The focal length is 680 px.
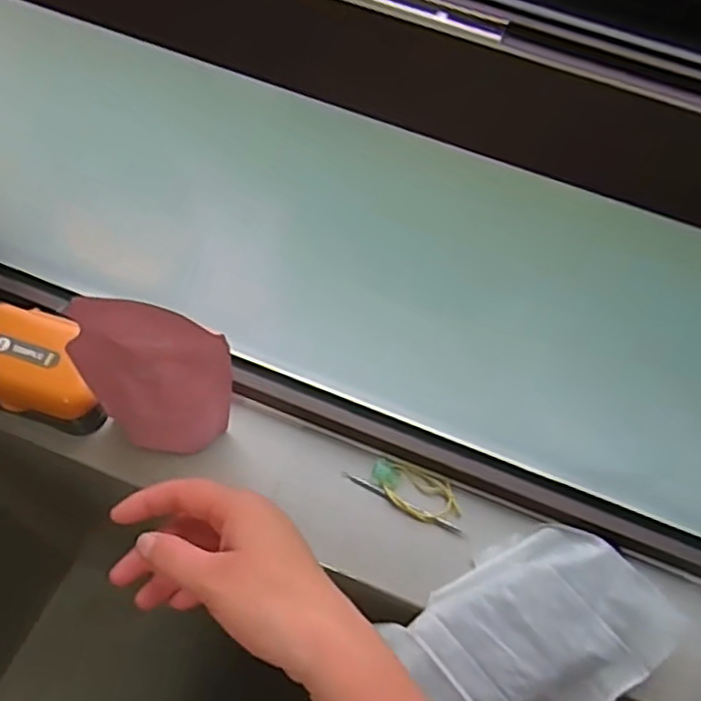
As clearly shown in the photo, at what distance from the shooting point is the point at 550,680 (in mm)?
497

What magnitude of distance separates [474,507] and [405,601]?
9.8cm

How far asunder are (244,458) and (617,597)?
0.312 m

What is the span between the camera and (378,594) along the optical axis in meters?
0.524

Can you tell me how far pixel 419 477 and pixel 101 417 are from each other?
27.2 centimetres

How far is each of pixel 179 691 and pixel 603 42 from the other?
4.510 ft

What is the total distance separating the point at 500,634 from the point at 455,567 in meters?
0.058

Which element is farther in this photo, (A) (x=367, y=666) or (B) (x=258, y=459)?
(B) (x=258, y=459)

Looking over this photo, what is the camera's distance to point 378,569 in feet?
1.740

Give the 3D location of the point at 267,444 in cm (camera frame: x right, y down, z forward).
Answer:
(-7.0, 8.0, 57.5)

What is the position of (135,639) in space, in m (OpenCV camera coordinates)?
(-0.430, 0.577, 1.359)

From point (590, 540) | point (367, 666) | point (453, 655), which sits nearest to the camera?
point (367, 666)

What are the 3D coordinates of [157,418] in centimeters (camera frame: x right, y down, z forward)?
(-15.1, 5.3, 53.3)

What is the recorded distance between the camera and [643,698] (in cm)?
51.3

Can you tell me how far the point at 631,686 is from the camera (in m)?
0.498

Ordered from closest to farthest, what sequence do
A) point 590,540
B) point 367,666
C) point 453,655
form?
point 367,666, point 453,655, point 590,540

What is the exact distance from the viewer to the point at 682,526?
579 mm

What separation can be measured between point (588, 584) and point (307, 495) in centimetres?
22.8

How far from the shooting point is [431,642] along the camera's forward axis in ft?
1.606

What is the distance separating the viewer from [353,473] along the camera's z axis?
566 mm

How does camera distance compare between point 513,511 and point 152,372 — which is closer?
point 152,372

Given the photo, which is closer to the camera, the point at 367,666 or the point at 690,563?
the point at 367,666

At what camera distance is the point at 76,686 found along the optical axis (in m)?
1.344
